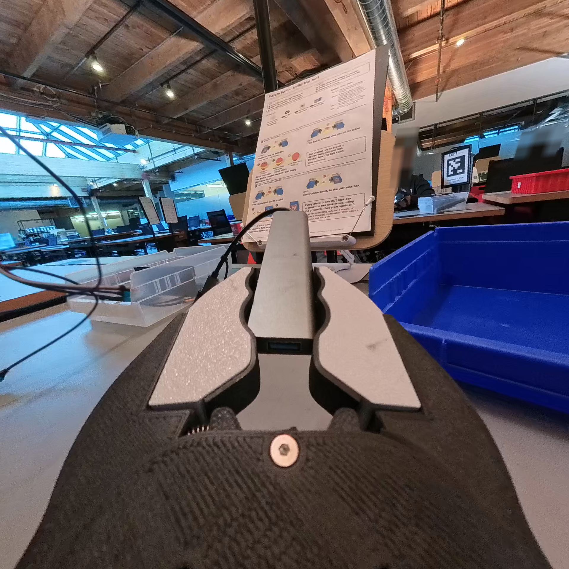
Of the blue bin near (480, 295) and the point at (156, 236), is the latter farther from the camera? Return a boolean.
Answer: true
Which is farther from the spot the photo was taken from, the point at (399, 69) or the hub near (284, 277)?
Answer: Farther: the point at (399, 69)
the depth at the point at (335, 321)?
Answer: 9.0 cm or so.
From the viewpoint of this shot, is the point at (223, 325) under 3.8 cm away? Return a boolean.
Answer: false
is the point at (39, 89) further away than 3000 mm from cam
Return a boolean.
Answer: true
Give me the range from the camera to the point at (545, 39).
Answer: 420.5 cm, roughly.
